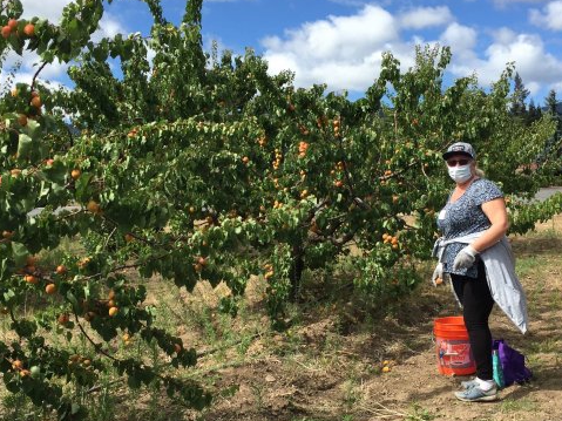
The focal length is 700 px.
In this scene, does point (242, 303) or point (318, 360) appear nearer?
point (318, 360)

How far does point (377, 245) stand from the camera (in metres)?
5.56

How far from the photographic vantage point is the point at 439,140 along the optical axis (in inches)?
252

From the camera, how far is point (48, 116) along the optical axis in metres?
2.49

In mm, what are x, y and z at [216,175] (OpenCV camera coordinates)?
(-479, -261, 5289)

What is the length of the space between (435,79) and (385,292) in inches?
186

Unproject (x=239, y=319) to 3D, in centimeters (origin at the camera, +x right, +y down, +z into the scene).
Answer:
(-38, 100, 645)

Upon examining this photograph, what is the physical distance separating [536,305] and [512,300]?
2810mm

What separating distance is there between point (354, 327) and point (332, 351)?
1.97 feet

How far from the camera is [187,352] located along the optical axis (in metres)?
3.43

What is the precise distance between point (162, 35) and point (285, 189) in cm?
167

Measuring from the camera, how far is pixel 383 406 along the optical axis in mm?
4467

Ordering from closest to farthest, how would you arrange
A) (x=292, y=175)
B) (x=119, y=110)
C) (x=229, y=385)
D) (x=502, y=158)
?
(x=229, y=385) < (x=292, y=175) < (x=119, y=110) < (x=502, y=158)

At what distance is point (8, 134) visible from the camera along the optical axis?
2339 millimetres

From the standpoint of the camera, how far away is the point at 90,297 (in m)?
3.13

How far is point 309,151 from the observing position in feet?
17.8

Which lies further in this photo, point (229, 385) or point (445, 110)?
point (445, 110)

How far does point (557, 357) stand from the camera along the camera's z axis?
16.7 feet

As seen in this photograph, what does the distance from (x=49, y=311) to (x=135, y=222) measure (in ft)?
5.60

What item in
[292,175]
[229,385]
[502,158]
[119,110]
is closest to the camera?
[229,385]

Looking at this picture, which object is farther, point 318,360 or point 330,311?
point 330,311

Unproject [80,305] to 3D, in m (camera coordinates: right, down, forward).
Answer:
(-0.84, 0.40, 2.98)

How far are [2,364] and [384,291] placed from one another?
11.8 feet
